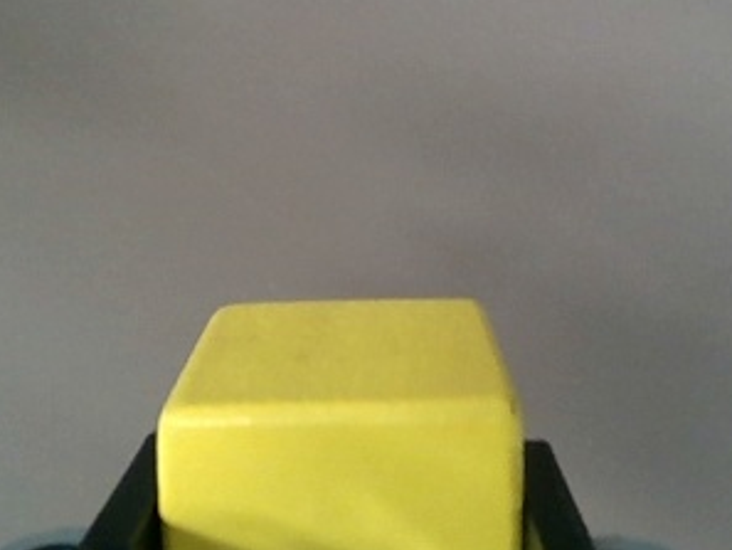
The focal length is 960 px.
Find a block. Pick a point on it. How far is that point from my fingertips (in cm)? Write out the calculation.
Where the fingertips would meet: at (357, 489), depth ≈ 16.4 cm
Block: at (341, 496), depth ≈ 13.3 cm
Forward = object depth − fingertip depth = 13.3 − 16.4 = -3.1 cm
Right of the fingertips ≈ 0.0 cm
Down from the fingertips ≈ -1.0 cm
Straight-line distance = √(forward² + right² + down²) = √((-3.1)² + 0.0² + (-1.0)²) = 3.3 cm
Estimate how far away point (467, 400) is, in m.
0.134
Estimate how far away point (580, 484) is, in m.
0.409
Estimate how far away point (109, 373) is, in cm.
40.7
